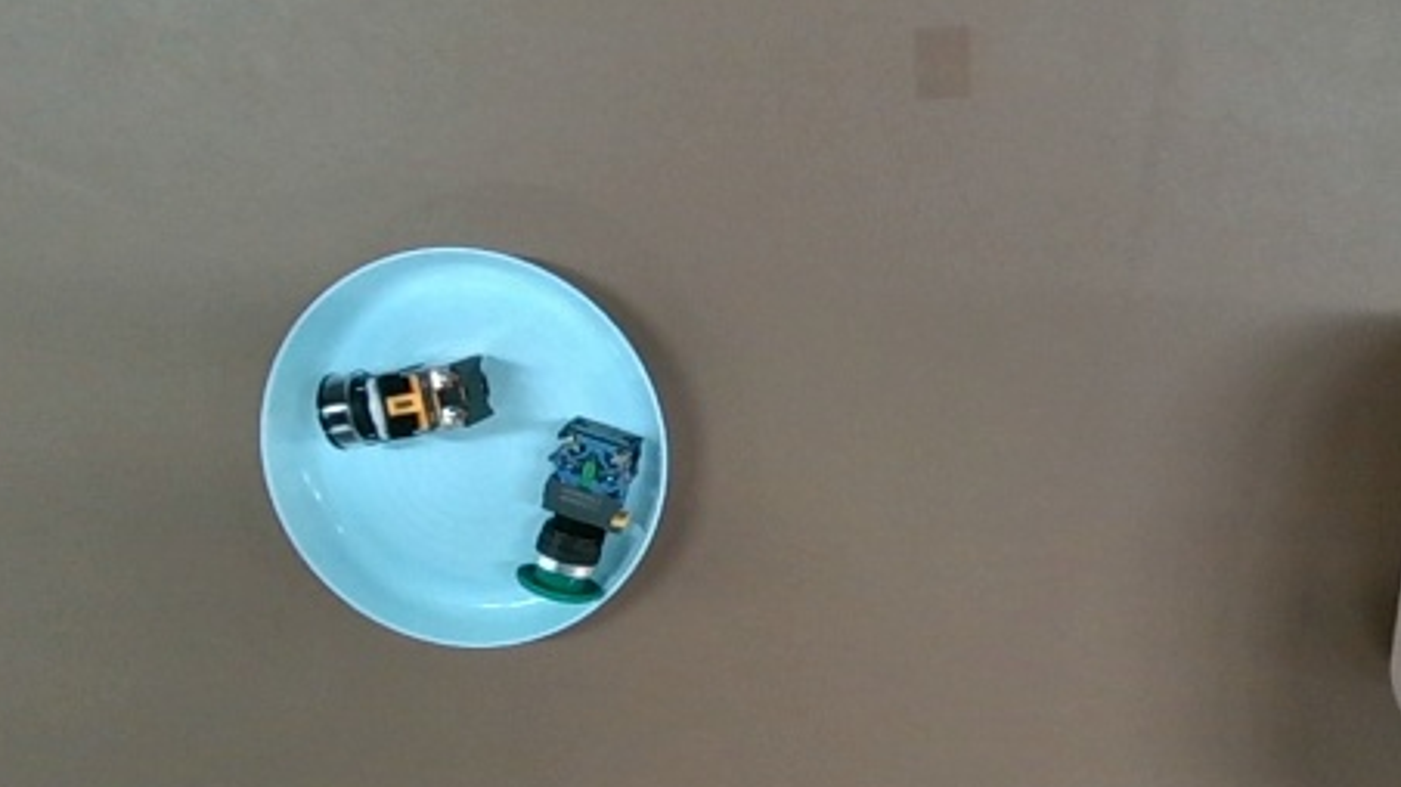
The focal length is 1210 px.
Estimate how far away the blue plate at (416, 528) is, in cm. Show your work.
True size ≈ 18.6 cm
Opposite edges: (261, 447), (664, 447)
Size in the image = 664 - 261 = 403 px
Distance = focal length * true size / size in the image = 1210 * 18.6 / 403 = 55.8 cm
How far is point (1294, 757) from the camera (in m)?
0.579
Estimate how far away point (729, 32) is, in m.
0.521
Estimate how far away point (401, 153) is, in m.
0.536
